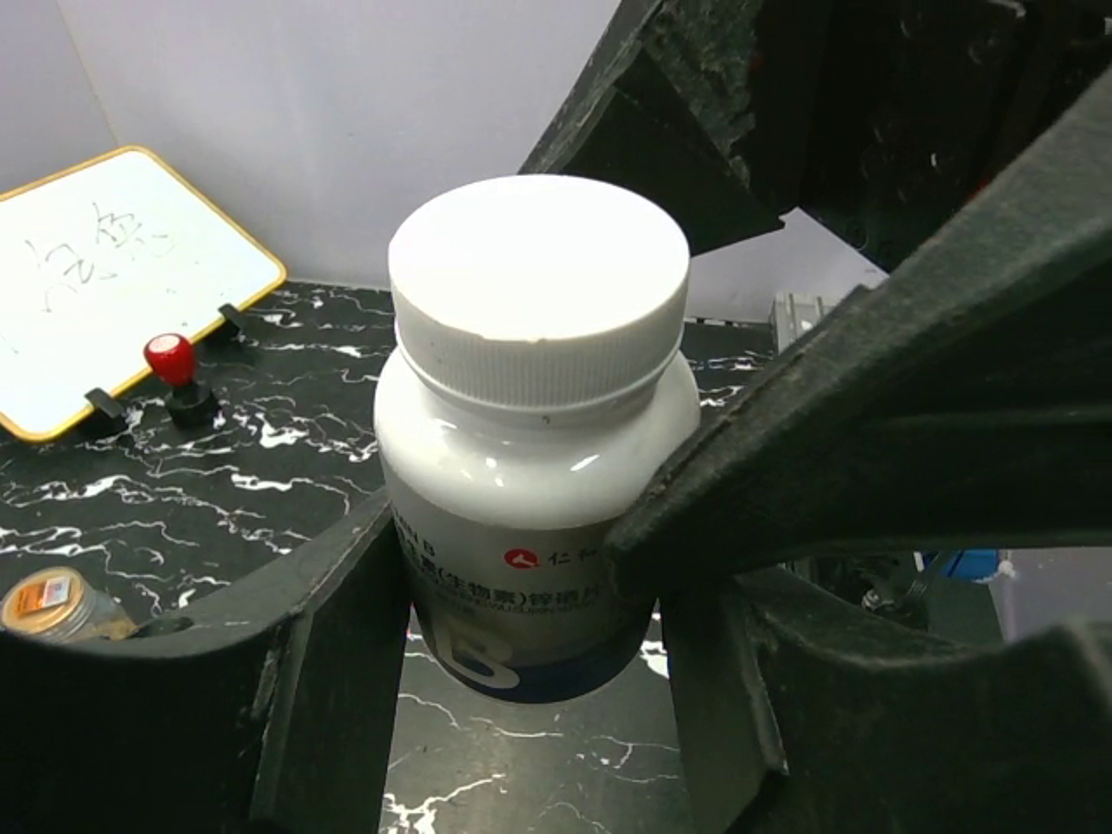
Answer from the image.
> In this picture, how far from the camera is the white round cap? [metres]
0.081 m
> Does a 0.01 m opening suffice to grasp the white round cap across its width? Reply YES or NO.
NO
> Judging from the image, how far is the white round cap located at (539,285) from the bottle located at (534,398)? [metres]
0.013 m
